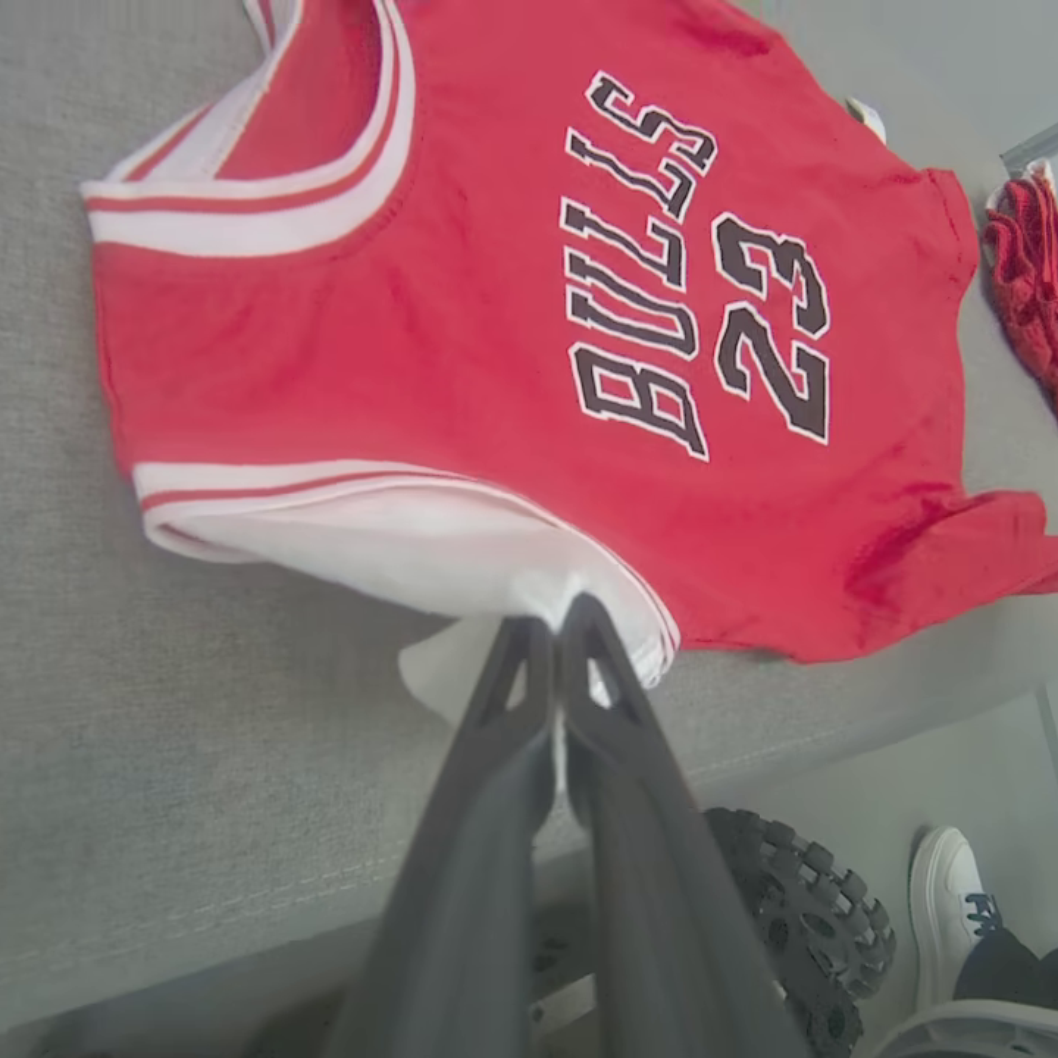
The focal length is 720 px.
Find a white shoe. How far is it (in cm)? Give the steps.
Location: (954, 908)
Endpoints: (948, 827), (960, 972)
Size in the image = sqrt((960 - 948)^2 + (972 - 827)^2) = 145 px
True size: about 18.2 cm
Depth = focal length * true size / size in the image = 720 * 18.2 / 145 = 90.4 cm
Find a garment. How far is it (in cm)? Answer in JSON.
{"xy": [529, 274], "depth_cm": 23.6}
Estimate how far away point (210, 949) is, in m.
0.16
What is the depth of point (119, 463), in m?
0.16
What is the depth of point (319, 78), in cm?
19.5
